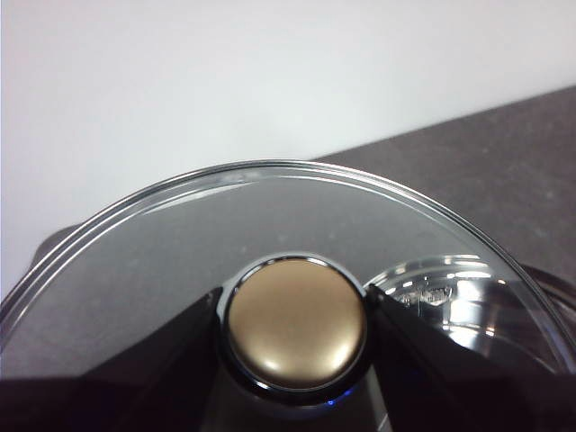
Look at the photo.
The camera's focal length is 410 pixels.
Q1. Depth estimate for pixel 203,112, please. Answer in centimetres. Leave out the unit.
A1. 71.3

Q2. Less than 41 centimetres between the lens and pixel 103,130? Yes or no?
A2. No.

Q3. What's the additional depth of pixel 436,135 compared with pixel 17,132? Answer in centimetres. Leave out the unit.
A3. 16.2

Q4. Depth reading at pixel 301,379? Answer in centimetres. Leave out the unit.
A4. 9.3

